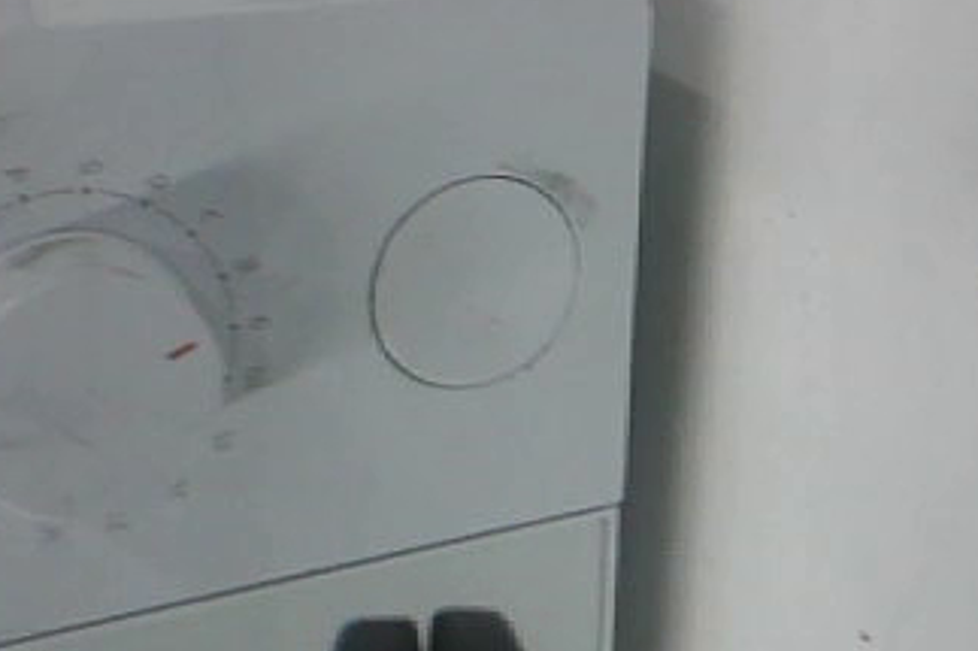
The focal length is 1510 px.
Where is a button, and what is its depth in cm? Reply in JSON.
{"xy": [476, 283], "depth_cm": 23.4}
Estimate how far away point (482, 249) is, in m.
0.23
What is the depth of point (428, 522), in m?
0.25
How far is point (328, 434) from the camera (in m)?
0.24
